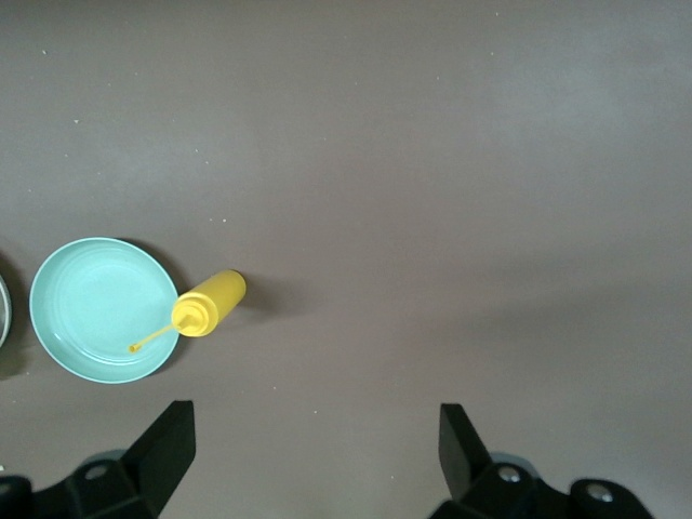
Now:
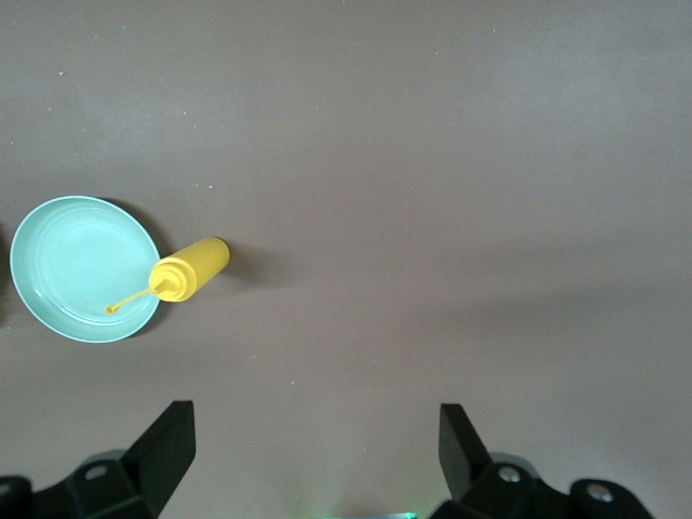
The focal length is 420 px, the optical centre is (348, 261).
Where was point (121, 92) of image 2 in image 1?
[134, 135]
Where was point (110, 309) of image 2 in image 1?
[133, 348]
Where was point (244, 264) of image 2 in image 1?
[261, 295]
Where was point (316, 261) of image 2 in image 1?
[332, 287]
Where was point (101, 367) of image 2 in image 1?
[121, 407]
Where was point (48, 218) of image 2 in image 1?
[66, 262]
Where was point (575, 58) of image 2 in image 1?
[573, 75]
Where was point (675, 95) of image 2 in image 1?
[674, 103]
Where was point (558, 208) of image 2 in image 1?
[569, 219]
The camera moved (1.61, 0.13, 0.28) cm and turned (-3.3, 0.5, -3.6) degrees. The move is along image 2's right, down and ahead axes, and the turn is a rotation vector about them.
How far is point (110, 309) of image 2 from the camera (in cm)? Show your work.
Same point in image 1: (133, 348)
Lens distortion: small
Without the rotation = (133, 348) rotated by (3.3, -0.5, 3.6) degrees = (126, 310)
Disparity in x = 126 − 110 = 16 px
Pixels from centre = 126 − 348 = -222 px
Depth = (focal length × move right − pixels from centre × move ahead) / disparity = (420 × 1.61 − (-222) × 0.28) / 16 = (676.2 − (-62.16)) / 16 = 738.36 / 16 = 46.1 cm
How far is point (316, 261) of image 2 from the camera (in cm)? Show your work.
Same point in image 1: (332, 287)
Lens distortion: small
Without the rotation = (332, 287) rotated by (3.3, -0.5, 3.6) degrees = (328, 262)
Disparity in x = 328 − 316 = 12 px
Pixels from centre = 328 − 348 = -20 px
Depth = (focal length × move right − pixels from centre × move ahead) / disparity = (420 × 1.61 − (-20) × 0.28) / 12 = (676.2 − (-5.6)) / 12 = 681.8 / 12 = 56.8 cm
